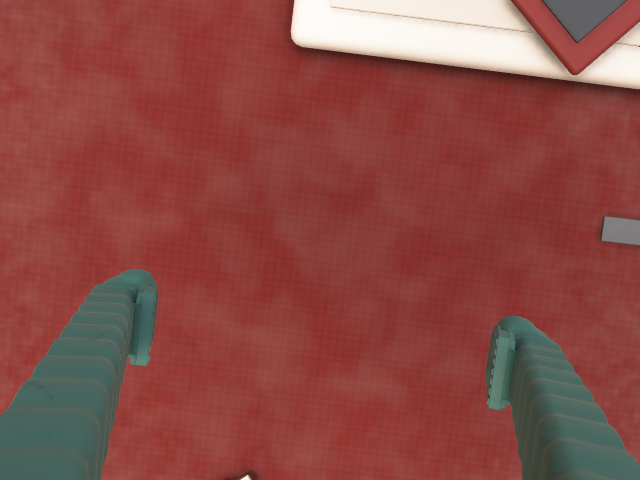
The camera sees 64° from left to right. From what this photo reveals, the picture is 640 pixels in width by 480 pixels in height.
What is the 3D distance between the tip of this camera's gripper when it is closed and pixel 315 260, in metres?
0.154

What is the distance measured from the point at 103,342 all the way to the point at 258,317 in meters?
0.280

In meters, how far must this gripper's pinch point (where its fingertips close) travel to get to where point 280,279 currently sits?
0.156

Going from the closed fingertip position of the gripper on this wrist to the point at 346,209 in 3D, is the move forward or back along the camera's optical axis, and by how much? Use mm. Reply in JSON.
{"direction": "forward", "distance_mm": 147}

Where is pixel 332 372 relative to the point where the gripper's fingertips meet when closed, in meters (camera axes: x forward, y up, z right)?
(0.155, -0.064, 0.010)

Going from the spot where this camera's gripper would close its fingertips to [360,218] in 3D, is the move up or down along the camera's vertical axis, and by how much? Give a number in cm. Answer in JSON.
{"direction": "up", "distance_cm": 7.3}

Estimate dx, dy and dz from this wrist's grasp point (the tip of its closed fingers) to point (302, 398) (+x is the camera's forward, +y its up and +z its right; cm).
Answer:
(15.7, -8.8, -1.7)

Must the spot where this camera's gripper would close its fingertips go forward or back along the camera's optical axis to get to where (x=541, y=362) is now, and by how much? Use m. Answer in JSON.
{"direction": "back", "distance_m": 0.076}

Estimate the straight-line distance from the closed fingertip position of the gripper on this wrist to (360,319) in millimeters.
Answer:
157

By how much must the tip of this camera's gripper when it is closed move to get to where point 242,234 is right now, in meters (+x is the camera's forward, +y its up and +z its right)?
(0.148, 0.059, -0.069)

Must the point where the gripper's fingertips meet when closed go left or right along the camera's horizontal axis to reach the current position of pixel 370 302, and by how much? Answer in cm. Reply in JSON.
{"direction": "right", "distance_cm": 4.3}

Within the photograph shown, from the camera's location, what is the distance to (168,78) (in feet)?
1.435

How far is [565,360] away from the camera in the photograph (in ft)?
0.769

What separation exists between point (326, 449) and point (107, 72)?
1.258 feet

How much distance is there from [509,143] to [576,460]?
1.176 ft

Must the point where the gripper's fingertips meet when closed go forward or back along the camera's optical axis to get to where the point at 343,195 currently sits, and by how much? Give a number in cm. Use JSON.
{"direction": "forward", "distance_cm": 14.6}

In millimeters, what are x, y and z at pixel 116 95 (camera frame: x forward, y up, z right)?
(438, 125, -176)

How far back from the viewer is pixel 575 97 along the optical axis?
440 millimetres

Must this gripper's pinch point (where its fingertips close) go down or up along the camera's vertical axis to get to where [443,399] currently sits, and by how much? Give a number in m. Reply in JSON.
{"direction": "down", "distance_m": 0.089}

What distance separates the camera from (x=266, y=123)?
0.440 m
